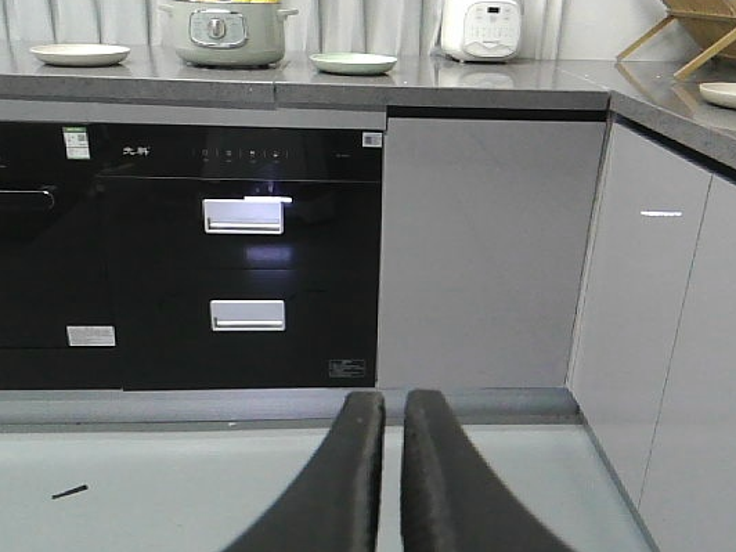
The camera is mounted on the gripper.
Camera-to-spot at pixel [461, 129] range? ~1.41m
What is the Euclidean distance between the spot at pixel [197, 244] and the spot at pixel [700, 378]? ~1.01m
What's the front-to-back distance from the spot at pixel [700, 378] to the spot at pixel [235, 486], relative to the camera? ~0.45m
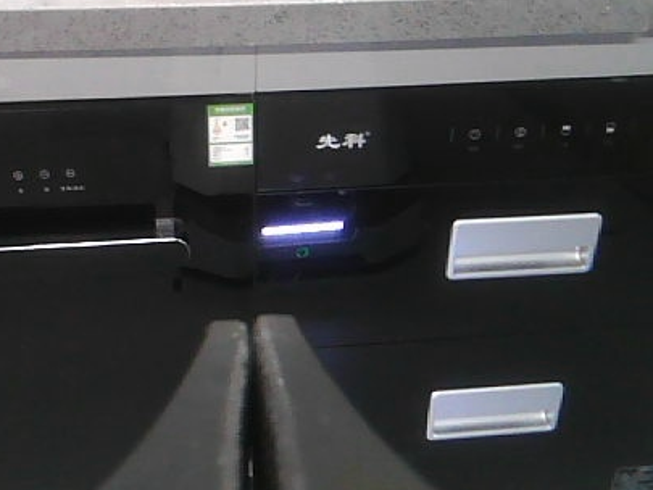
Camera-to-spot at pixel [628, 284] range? ~0.95m
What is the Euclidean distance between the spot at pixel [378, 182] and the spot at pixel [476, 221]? ~0.12m
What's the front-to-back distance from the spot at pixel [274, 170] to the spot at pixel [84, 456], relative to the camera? ~0.15m
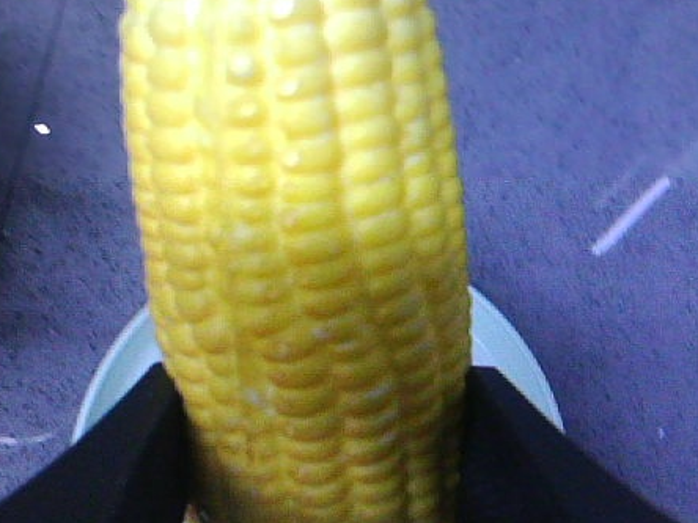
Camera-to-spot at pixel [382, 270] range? ~0.10m
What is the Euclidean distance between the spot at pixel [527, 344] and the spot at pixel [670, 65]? ~0.20m
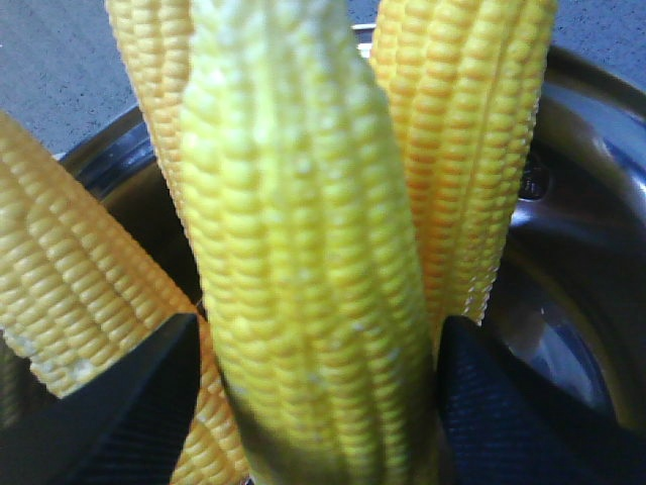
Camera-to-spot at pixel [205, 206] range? ~0.09m
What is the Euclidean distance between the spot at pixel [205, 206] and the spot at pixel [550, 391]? ~0.07m
